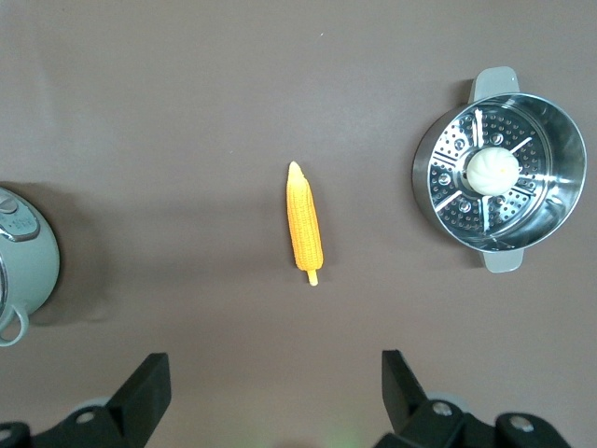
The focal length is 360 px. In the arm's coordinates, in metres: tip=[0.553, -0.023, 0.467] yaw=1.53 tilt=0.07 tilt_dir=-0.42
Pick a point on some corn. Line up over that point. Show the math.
Corn: pixel (303, 224)
Going straight down, the gripper lands at: (298, 215)
Gap right in the image: about 0.009 m
Gap up in the image: about -0.015 m
Image right, in the arm's axes = (cos(yaw), sin(yaw)) = (cos(1.53), sin(1.53)) = (0.041, 0.999)
Image up, in the arm's axes = (-sin(yaw), cos(yaw)) = (-0.999, 0.041)
Move = gap right * image right + gap up * image up = 0.009 * (0.041, 0.999) + (-0.015) * (-0.999, 0.041) = (0.015, 0.008) m
New position = tip + move = (0.553, -0.023) + (0.015, 0.008) = (0.568, -0.015) m
Distance to move = sqrt(0.015^2 + 0.008^2) = 0.017 m
Lined up before the move (within 0.02 m)? 0.017 < 0.02, so yes
